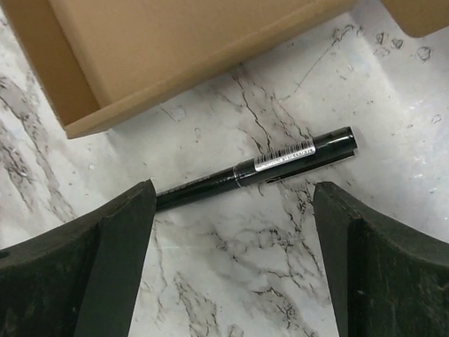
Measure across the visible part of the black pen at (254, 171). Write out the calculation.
Physical size ≈ 1.1 cm
Edge pixels: (250, 159), (258, 183)
Apparent size = √((258 - 250)² + (183 - 159)²) = 25 px
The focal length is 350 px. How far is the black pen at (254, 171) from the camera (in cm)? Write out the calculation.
Distance = focal length · physical size / apparent size = 350 · 1.1 / 25 = 15.4 cm
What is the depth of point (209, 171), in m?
0.174
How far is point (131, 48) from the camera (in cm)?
16.7
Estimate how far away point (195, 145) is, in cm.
17.3
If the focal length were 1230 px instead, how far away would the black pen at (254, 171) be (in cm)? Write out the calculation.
Distance = focal length · physical size / apparent size = 1230 · 1.1 / 25 = 54.1 cm
